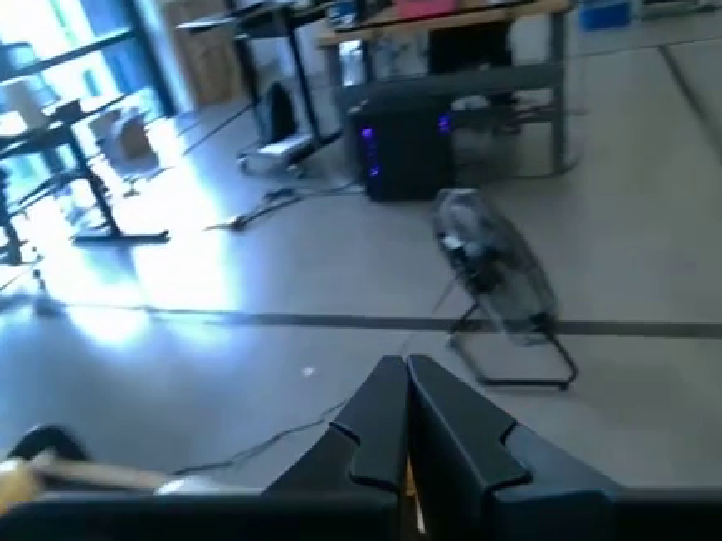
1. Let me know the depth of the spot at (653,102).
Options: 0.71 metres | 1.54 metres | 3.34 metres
3.34 metres
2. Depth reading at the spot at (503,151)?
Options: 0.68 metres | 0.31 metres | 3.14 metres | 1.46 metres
3.14 metres
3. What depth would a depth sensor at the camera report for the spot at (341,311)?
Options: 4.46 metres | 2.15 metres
2.15 metres
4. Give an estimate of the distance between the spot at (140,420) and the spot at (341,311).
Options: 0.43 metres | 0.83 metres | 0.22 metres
0.83 metres
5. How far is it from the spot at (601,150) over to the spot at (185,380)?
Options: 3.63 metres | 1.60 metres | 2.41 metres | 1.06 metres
2.41 metres
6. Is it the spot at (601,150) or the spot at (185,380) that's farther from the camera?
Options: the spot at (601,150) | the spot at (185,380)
the spot at (601,150)
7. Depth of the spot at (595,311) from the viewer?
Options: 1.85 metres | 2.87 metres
1.85 metres
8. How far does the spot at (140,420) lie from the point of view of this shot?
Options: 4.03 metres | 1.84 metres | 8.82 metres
1.84 metres
